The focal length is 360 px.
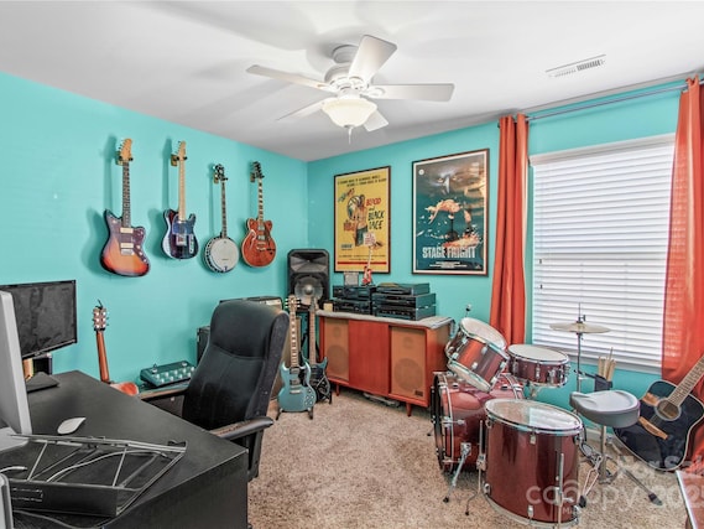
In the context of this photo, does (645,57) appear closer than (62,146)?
Yes

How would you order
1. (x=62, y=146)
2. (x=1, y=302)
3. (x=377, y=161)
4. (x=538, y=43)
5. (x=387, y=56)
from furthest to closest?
(x=377, y=161) → (x=62, y=146) → (x=538, y=43) → (x=387, y=56) → (x=1, y=302)

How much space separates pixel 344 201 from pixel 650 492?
322 cm

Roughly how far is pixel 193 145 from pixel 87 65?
1.07m

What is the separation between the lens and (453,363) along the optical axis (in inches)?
88.0

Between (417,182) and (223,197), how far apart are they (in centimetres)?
182

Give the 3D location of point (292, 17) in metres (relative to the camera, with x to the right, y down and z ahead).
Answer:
(-0.28, -1.16, 1.70)

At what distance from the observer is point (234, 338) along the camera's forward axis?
1663mm

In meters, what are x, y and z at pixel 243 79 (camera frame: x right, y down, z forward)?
(-0.70, -1.18, 2.30)

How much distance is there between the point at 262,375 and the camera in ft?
4.89

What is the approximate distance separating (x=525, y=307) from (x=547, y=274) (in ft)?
1.02

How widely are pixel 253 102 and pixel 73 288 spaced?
5.53ft

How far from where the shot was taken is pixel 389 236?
3632 mm

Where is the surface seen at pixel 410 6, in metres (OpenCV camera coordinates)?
(0.26, -1.17, 1.64)

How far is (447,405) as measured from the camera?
2.07 meters

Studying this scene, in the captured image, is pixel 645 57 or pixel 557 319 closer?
pixel 645 57

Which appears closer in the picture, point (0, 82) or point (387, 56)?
point (387, 56)

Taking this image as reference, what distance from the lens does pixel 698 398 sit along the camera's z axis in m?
2.18

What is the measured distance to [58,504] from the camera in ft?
2.50

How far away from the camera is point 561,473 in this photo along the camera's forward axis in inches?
60.5

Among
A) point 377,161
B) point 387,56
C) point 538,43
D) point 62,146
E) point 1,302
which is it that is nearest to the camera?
point 1,302

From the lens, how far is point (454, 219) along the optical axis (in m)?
3.21

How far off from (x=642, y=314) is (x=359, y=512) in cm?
222
